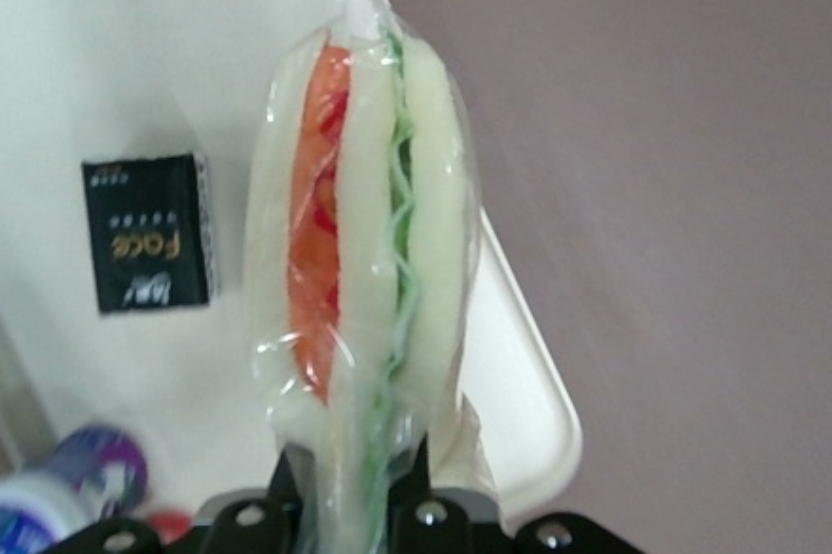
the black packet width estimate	0.05 m
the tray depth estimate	0.36 m
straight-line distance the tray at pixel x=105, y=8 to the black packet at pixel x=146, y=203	0.10 m
